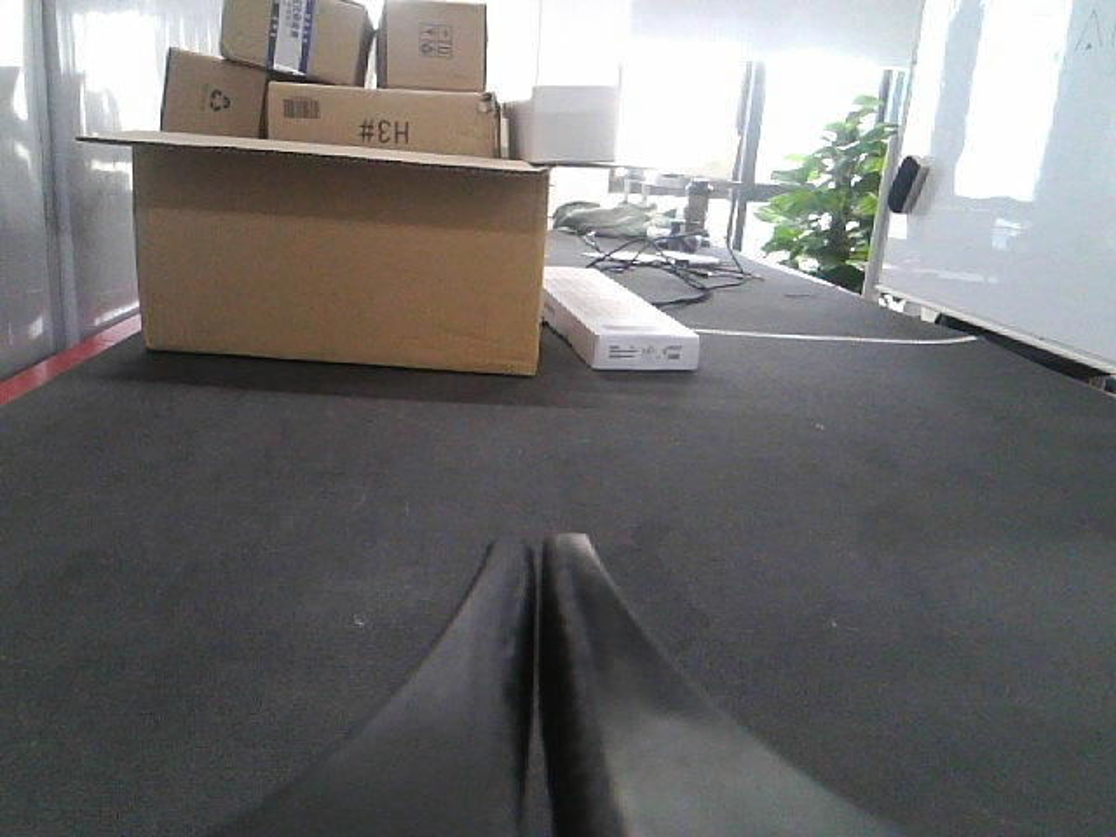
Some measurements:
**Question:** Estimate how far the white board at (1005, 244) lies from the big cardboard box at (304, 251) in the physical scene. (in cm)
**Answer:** approximately 113.4 centimeters

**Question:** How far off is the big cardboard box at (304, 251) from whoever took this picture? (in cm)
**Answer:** approximately 94.6 centimeters

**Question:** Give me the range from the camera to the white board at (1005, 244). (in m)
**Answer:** approximately 1.424 meters

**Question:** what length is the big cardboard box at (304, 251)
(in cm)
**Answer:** approximately 43.9 centimeters

